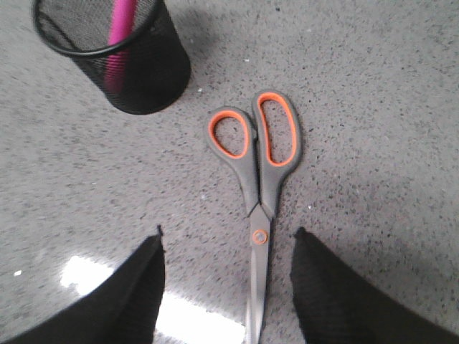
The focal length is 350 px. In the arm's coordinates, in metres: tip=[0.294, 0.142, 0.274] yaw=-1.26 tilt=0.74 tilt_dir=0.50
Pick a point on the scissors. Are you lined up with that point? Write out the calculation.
Scissors: pixel (262, 175)
Going straight down, the gripper lands at: (269, 279)
Offset right in the image ≈ 0.002 m
Offset up in the image ≈ 0.075 m
Image right, in the arm's axes = (cos(yaw), sin(yaw)) = (cos(-1.26), sin(-1.26)) = (0.306, -0.952)
Image up, in the arm's axes = (-sin(yaw), cos(yaw)) = (0.952, 0.306)
Move = offset right × image right + offset up × image up = 0.002 × (0.306, -0.952) + 0.075 × (0.952, 0.306) = (0.072, 0.021) m
Goal = tip + move = (0.294, 0.142) + (0.072, 0.021) = (0.366, 0.163) m
Distance to move = √(0.072² + 0.021²) = 0.075 m
Lined up (within 0.02 m)? 0.075 ≥ 0.02, so no
